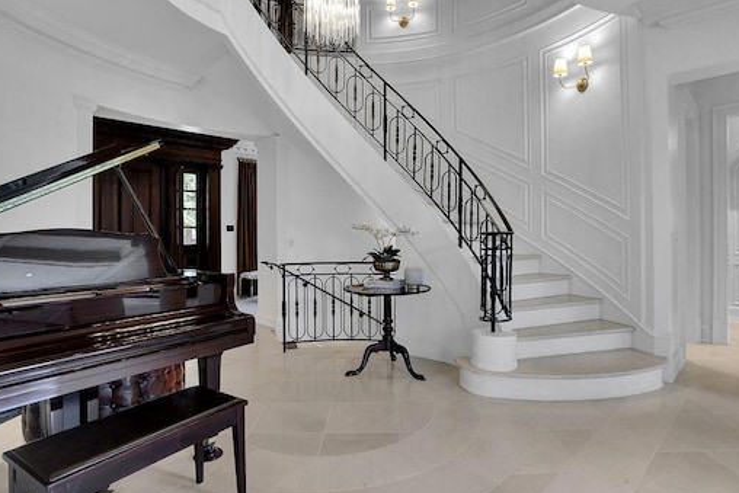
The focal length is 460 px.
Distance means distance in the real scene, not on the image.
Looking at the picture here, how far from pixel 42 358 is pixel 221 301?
82 centimetres

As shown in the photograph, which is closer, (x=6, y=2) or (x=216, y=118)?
(x=6, y=2)

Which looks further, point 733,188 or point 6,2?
point 733,188

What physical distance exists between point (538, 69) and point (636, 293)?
8.27ft

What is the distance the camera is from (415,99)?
19.1ft

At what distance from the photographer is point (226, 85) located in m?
4.88

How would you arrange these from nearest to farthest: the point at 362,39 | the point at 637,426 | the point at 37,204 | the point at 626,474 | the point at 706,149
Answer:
the point at 626,474 → the point at 637,426 → the point at 37,204 → the point at 706,149 → the point at 362,39

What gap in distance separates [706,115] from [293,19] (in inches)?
188

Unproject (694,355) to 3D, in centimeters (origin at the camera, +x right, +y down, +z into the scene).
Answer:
(322, 108, 457)

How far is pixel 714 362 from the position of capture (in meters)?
4.30

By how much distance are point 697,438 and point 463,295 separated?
1.90m

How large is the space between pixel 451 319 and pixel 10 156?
3.77m

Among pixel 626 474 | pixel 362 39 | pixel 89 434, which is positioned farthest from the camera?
pixel 362 39

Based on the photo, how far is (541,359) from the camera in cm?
376

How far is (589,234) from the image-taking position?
4.48 metres

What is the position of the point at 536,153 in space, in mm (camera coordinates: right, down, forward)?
(1810, -1015, 4934)

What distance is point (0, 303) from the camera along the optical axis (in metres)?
1.73

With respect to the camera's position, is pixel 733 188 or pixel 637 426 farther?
pixel 733 188

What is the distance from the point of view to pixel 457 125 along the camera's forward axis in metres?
5.56

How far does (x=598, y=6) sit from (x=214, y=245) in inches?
227

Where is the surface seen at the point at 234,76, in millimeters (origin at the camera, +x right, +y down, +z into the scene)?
(-1332, -1690, 4509)

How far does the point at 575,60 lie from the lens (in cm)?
452

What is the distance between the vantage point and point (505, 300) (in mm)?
3998
